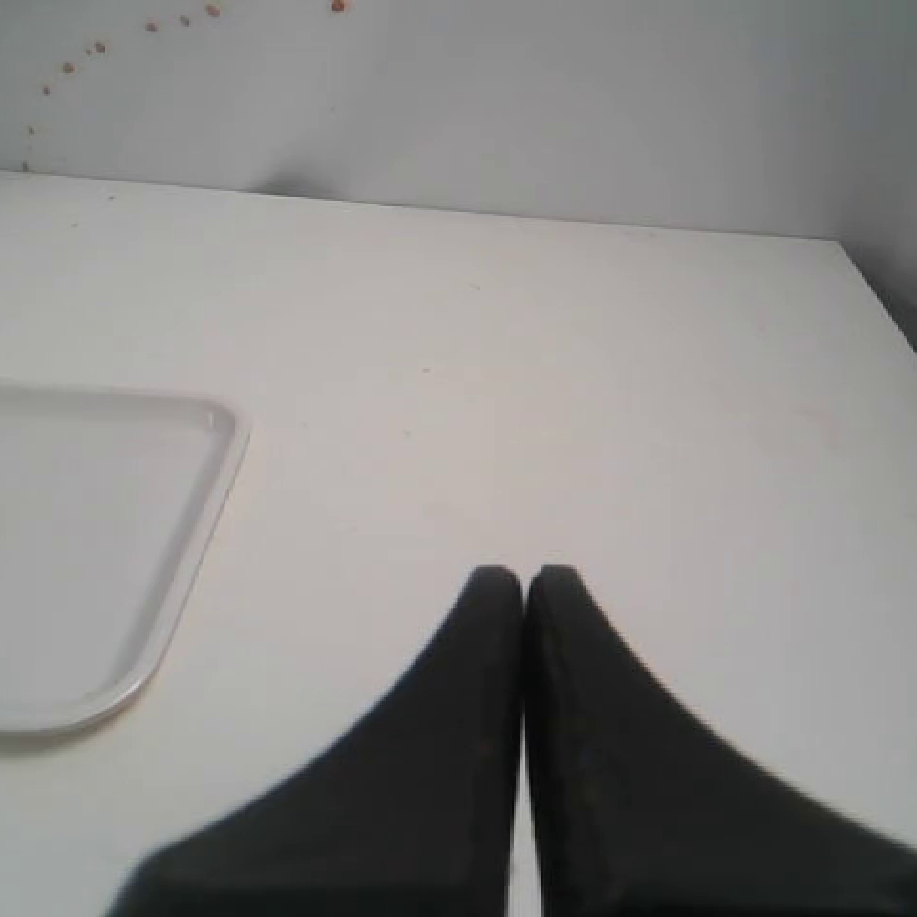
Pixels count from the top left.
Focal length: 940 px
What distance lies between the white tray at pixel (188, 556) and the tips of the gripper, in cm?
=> It's 28.9 centimeters.
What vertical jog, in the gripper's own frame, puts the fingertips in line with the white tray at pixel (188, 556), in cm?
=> Shift 11.0 centimeters down.
